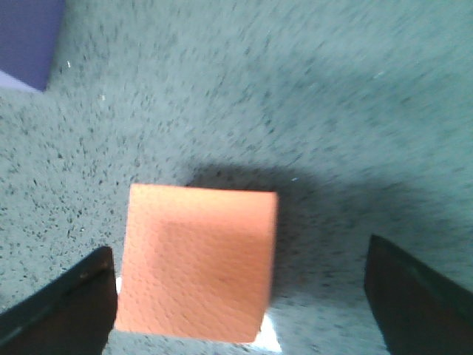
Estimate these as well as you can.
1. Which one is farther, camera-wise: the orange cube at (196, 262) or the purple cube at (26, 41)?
the purple cube
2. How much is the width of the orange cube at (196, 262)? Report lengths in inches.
approximately 2.3 in
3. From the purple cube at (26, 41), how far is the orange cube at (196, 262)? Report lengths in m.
approximately 0.156 m
